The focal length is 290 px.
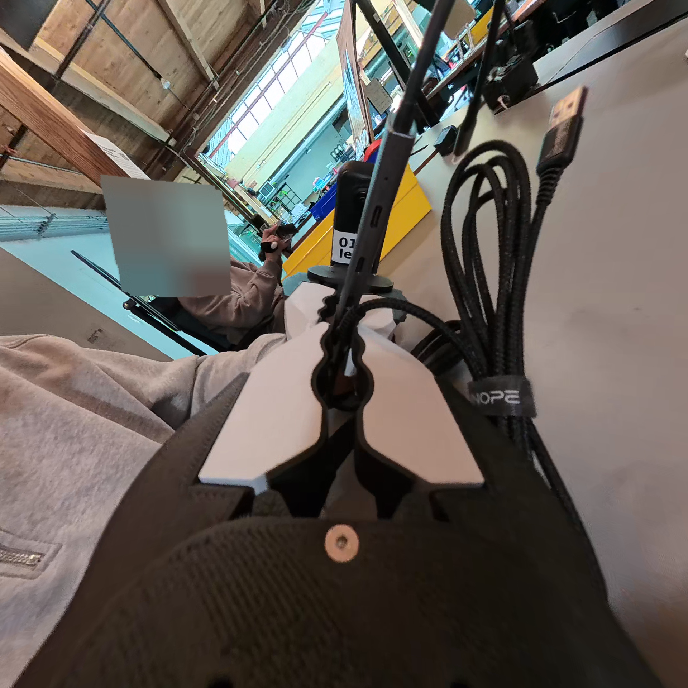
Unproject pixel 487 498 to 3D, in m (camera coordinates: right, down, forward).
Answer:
(0.031, 0.033, 0.062)

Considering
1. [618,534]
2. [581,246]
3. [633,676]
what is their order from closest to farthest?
[633,676] < [618,534] < [581,246]

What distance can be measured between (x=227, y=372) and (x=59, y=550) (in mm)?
210

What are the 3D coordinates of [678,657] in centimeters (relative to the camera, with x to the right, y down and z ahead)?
(9.7, 9.1, 8.4)

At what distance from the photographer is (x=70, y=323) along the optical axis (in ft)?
11.623

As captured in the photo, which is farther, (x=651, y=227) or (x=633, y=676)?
(x=651, y=227)

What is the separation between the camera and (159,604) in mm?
43

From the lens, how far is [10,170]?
3.089m

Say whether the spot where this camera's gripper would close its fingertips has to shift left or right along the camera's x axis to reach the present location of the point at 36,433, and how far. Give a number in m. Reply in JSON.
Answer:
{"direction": "left", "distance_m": 0.253}

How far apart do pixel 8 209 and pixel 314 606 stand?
18.669 feet

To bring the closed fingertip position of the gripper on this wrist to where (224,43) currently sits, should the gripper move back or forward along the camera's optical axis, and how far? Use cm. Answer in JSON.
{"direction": "forward", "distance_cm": 450.2}

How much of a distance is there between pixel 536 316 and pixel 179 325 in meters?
1.339

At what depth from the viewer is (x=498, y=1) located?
0.216 m

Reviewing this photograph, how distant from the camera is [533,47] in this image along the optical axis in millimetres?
508

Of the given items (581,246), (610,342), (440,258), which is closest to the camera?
(610,342)

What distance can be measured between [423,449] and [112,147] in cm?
239.5

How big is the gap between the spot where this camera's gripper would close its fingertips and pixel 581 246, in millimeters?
194

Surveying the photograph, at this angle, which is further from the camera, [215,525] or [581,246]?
[581,246]

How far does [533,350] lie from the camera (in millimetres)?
182

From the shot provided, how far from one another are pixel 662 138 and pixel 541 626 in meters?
0.344

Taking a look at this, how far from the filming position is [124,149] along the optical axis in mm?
4631

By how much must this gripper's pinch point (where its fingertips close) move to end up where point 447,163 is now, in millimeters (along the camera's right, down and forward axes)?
(223, -381, 474)

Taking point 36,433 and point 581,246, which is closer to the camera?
point 581,246

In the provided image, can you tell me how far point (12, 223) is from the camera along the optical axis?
331.1 cm

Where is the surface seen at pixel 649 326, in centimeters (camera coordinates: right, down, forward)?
(15.3, -0.9, 14.5)

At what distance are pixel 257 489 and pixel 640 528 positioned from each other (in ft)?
0.451

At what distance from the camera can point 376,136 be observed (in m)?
3.343
